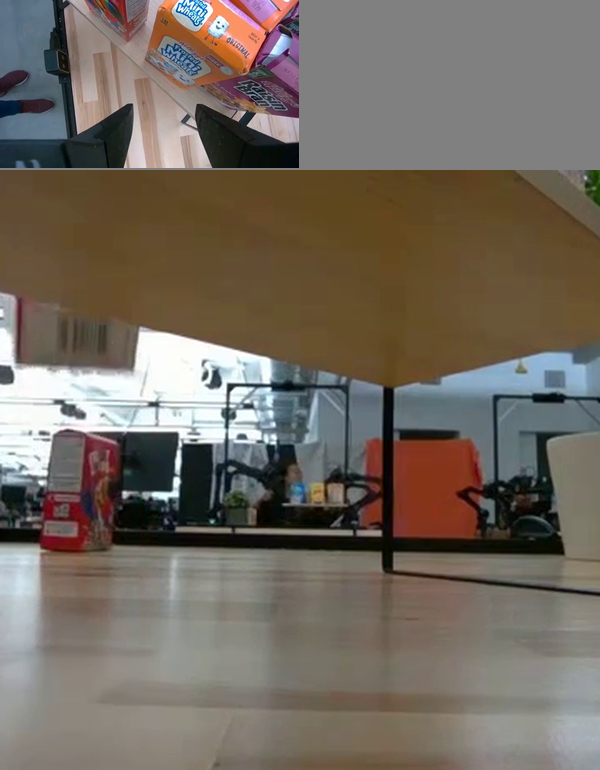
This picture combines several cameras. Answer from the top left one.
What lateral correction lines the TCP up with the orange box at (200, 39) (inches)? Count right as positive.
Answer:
0.8
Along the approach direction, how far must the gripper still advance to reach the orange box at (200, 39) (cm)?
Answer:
0.7
